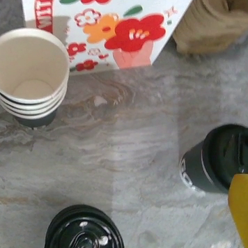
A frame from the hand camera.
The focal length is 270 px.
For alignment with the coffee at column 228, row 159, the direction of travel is right.
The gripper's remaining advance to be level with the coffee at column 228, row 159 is 0.179m.
